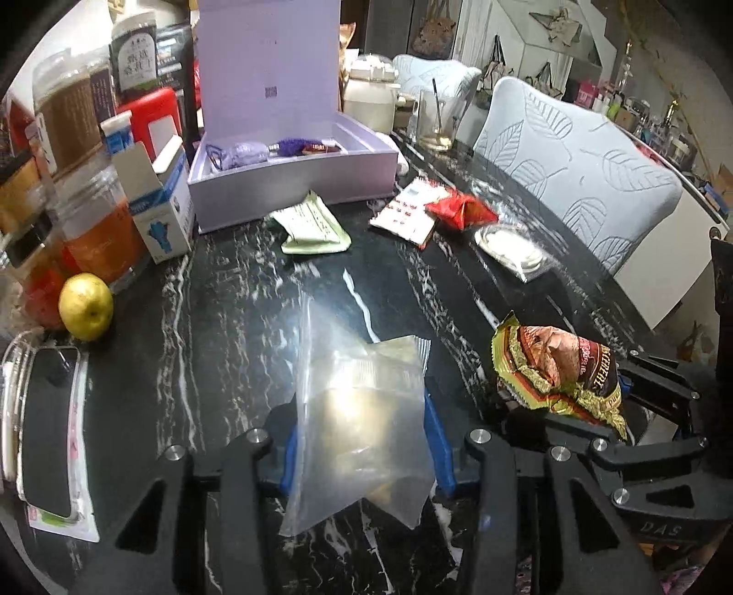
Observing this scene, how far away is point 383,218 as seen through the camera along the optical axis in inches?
10.52

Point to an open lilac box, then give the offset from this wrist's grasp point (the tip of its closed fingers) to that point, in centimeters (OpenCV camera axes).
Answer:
(293, 170), offset (-6.8, -16.9, 11.0)

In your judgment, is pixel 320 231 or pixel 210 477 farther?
pixel 320 231

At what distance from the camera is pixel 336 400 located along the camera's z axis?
9.1 centimetres

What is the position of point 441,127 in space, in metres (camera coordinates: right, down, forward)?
(0.137, -0.325, 0.413)

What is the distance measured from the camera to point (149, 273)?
0.675 ft

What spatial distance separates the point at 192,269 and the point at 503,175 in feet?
1.643

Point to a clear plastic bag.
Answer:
(362,412)

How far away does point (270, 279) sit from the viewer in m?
0.213

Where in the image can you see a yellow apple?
(86, 305)

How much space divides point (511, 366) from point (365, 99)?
0.454m

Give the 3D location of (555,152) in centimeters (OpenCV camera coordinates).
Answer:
(36.1, -30.0, 38.0)

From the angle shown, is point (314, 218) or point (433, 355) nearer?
point (433, 355)

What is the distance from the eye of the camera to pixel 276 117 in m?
0.355

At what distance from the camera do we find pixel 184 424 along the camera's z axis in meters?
0.135

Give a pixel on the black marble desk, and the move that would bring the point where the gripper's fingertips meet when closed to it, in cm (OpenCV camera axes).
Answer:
(238, 321), offset (-9.0, -2.7, 5.6)

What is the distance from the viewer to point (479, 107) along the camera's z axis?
1619mm

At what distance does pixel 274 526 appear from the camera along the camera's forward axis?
0.355 ft

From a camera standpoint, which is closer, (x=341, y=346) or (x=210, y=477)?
(x=210, y=477)

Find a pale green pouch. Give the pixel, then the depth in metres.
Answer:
(314, 227), 0.241 metres

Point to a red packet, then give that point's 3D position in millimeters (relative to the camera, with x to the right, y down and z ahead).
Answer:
[461, 212], at (94, -96, 253)

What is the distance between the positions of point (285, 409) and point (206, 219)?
231 mm

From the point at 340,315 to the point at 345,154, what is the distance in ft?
0.547
